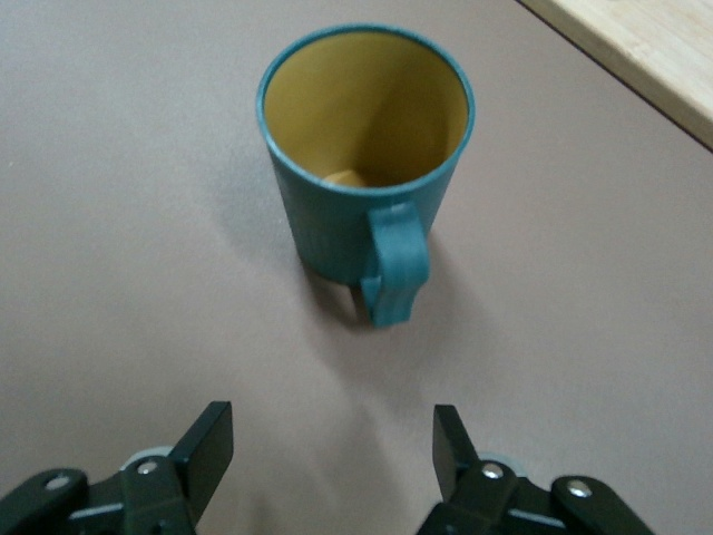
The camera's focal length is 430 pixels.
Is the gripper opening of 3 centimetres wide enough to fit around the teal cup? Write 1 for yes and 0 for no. 0
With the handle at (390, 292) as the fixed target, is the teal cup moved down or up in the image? down
